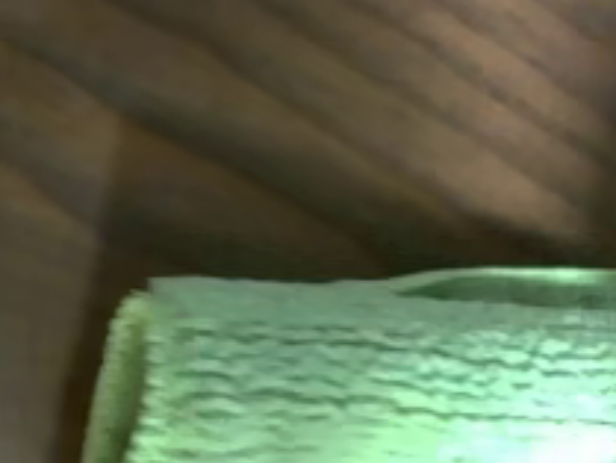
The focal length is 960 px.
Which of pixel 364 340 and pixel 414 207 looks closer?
pixel 364 340

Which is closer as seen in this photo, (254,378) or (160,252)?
(254,378)

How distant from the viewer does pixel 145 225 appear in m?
0.165

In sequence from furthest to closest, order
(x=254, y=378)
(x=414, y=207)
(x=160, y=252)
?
(x=414, y=207)
(x=160, y=252)
(x=254, y=378)

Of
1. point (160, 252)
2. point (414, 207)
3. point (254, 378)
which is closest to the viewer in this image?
point (254, 378)

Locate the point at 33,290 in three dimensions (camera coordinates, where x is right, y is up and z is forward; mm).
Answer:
(-46, -10, 157)

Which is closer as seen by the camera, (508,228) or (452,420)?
(452,420)

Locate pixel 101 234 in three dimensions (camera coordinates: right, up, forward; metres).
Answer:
(-0.036, 0.000, 0.162)

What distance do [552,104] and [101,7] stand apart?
9.9 centimetres

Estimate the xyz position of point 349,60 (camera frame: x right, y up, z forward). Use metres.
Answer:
(0.007, 0.032, 0.182)

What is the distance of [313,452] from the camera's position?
149 millimetres

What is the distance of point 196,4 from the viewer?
165 mm

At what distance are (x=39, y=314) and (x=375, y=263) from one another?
6.7 cm

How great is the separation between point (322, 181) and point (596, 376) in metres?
0.058

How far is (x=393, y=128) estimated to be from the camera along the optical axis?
188 mm

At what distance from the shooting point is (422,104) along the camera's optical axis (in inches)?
7.51

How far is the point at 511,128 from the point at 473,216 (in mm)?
20

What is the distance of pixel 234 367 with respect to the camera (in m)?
0.144

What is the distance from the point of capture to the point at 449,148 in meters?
0.195

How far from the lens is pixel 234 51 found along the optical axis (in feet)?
0.557

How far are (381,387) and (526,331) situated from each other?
0.026m

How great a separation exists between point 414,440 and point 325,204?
0.167ft

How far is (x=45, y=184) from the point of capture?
6.14 inches
